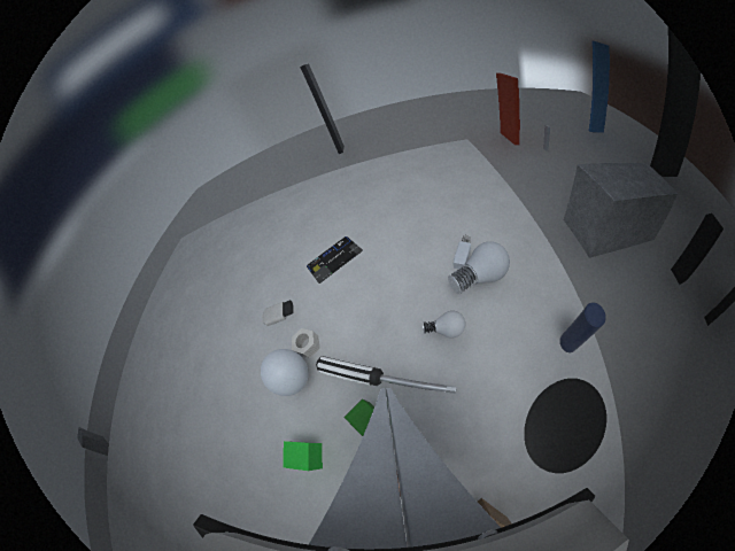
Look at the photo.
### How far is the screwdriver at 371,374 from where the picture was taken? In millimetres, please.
Approximately 236 mm.

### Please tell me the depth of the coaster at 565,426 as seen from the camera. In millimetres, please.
Approximately 148 mm.

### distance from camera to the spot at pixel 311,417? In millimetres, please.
Approximately 242 mm.

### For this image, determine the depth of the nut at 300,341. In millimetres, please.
Approximately 303 mm.

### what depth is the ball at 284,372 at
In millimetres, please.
Approximately 232 mm.

